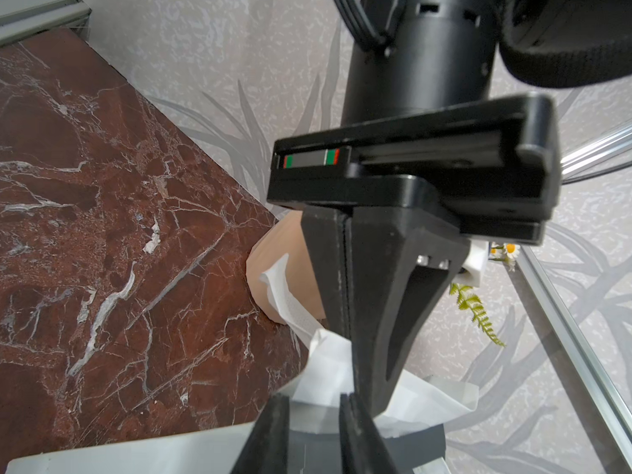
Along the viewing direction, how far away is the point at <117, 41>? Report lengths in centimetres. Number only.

47.9

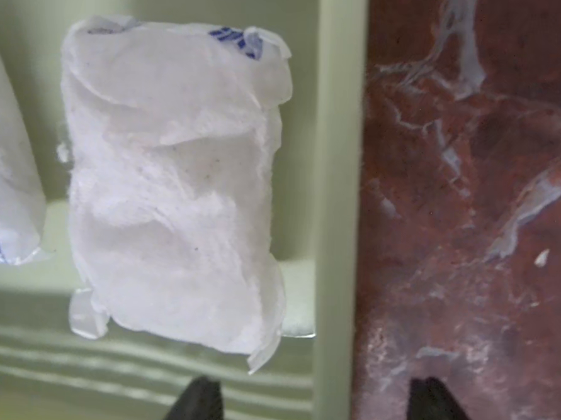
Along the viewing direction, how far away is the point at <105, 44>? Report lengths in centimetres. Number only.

11.6

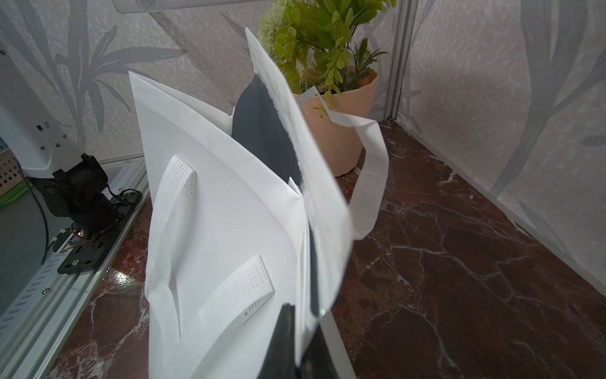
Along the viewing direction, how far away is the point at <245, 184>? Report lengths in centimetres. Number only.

12.4

